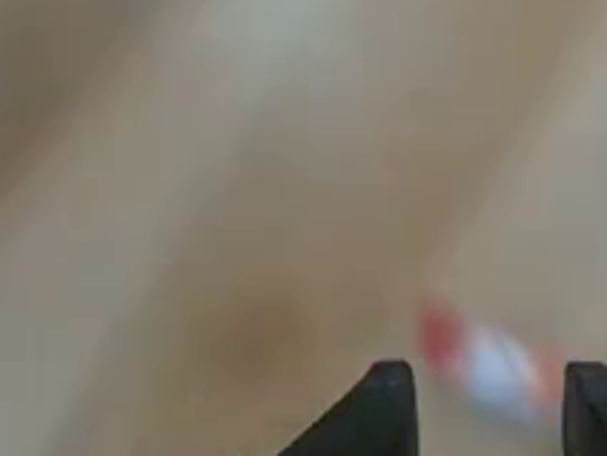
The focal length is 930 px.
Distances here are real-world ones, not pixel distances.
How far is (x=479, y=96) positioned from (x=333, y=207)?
0.034m

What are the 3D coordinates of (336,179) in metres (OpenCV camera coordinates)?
(0.006, -0.009, 0.167)

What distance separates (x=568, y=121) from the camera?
0.174 metres

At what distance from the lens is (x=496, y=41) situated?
0.554 ft

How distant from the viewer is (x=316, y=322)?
0.559ft

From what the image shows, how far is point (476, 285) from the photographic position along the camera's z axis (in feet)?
0.577

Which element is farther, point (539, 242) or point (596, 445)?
point (539, 242)

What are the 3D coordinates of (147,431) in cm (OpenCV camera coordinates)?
(-2.7, 3.6, 16.7)

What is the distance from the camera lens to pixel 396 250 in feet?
0.562

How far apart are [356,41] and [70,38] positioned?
0.048 meters

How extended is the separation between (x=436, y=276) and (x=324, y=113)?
3.7 cm

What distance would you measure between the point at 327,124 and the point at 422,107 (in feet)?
0.059

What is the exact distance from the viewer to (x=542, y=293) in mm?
179

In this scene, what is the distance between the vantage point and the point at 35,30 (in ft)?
0.500

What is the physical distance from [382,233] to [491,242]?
0.022m

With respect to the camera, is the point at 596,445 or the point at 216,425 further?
the point at 216,425

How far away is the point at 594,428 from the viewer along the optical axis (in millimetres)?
88

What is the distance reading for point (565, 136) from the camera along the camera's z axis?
175 millimetres

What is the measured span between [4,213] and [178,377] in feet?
0.132

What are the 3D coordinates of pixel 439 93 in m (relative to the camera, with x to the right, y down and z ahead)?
(0.025, -0.025, 0.168)
